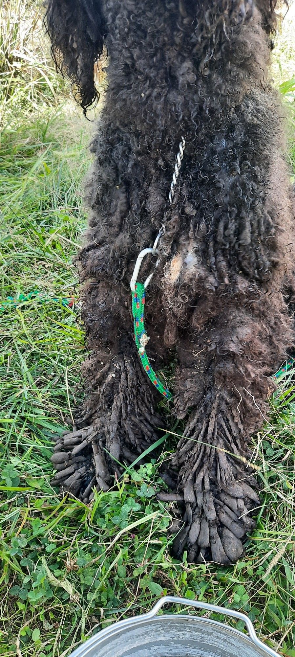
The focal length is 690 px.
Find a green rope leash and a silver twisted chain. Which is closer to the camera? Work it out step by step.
Green rope leash: pixel (144, 338), depth ≈ 71.5 cm
Silver twisted chain: pixel (162, 227), depth ≈ 62.6 cm
Depths: 62.6 < 71.5
Closer to the camera: silver twisted chain
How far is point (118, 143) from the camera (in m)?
0.64
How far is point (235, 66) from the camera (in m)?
0.60
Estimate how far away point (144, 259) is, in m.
0.65
